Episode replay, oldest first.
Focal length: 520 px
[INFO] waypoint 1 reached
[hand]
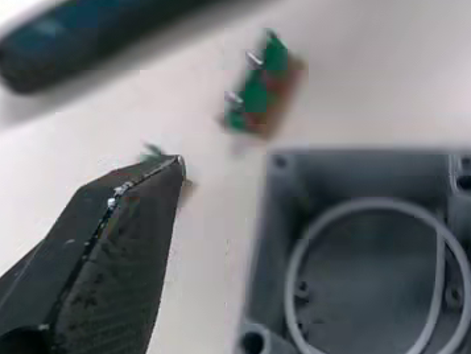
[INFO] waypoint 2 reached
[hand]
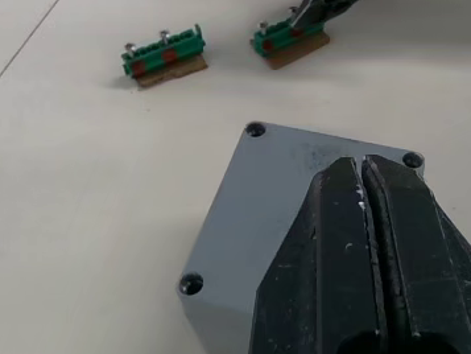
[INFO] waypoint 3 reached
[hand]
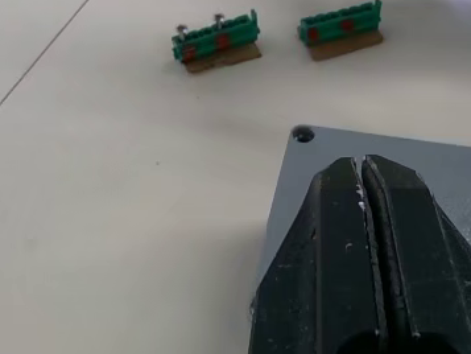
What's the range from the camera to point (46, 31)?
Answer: roughly 31.7 cm
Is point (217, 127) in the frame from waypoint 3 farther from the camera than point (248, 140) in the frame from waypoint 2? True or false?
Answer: true
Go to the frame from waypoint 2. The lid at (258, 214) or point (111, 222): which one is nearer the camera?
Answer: the lid at (258, 214)
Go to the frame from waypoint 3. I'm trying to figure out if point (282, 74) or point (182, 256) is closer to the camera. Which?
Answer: point (182, 256)
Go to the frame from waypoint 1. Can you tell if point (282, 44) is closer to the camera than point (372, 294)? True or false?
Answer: false
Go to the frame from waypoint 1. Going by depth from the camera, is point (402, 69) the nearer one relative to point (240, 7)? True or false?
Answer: true
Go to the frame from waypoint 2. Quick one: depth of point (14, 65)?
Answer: roughly 32.3 cm
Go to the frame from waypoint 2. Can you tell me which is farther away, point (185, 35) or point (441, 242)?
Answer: point (185, 35)
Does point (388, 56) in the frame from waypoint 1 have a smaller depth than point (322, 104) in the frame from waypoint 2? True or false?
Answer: true
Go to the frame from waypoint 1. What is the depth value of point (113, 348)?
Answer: roughly 7.3 cm
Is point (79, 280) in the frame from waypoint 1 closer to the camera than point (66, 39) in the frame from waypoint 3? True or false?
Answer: true
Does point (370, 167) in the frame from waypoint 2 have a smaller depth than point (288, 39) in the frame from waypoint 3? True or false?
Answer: true
